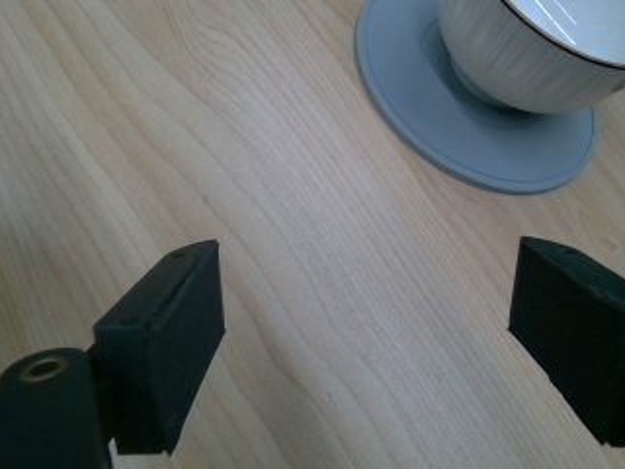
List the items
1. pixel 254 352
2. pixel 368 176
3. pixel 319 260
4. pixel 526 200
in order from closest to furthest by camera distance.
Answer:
1. pixel 254 352
2. pixel 319 260
3. pixel 368 176
4. pixel 526 200

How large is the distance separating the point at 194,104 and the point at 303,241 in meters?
0.08

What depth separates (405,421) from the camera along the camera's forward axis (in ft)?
0.54

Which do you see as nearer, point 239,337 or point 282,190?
point 239,337

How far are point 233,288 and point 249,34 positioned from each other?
134 millimetres

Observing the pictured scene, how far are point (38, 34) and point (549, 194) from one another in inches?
10.37

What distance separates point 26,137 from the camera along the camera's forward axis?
0.17 m

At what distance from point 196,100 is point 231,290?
9.0 cm

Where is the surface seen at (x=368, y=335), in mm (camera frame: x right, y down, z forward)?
(23, 41, 174)

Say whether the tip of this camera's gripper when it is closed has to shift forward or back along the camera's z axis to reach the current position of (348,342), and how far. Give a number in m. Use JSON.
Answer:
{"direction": "forward", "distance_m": 0.059}

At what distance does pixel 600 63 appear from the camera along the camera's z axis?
6.61 inches

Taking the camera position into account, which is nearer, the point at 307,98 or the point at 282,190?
the point at 282,190

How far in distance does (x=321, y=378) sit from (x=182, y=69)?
0.498 ft

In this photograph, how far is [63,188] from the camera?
0.17m

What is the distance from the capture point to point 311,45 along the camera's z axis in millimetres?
226

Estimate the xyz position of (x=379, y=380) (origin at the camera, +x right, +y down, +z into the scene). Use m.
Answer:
(0.027, 0.058, 0.168)

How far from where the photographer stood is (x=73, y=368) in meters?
0.06

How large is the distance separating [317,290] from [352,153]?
7.2cm

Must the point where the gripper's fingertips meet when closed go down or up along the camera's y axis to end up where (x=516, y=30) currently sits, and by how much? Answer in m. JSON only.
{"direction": "up", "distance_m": 0.091}

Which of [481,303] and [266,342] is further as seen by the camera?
[481,303]

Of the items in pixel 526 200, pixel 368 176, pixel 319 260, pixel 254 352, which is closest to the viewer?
pixel 254 352

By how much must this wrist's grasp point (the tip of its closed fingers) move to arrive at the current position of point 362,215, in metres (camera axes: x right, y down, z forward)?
(0.009, -0.015, 0.083)

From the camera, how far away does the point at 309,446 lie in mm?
153

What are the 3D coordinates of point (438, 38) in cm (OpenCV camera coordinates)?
(7.5, -11.7, 24.8)

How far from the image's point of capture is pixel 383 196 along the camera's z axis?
0.20 metres

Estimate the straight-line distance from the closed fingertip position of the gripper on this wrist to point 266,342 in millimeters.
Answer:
70

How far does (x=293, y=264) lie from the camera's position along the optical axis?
7.00 inches
